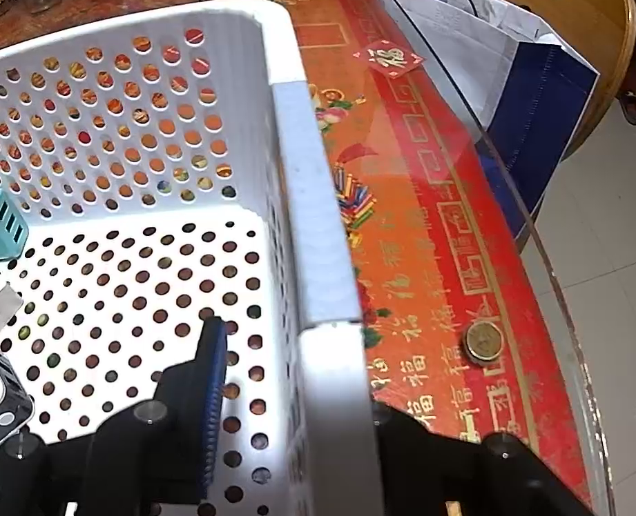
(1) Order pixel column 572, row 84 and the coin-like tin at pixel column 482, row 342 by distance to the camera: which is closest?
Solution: coin-like tin at pixel column 482, row 342
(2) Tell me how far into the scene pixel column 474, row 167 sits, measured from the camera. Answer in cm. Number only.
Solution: 26.9
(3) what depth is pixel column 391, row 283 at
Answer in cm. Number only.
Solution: 22.0
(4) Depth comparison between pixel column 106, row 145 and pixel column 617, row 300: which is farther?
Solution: pixel column 617, row 300
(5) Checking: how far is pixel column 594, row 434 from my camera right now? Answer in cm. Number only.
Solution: 17.0
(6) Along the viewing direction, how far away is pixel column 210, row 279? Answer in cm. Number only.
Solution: 20.5
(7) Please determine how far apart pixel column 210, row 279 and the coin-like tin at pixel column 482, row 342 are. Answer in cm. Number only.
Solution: 13.8
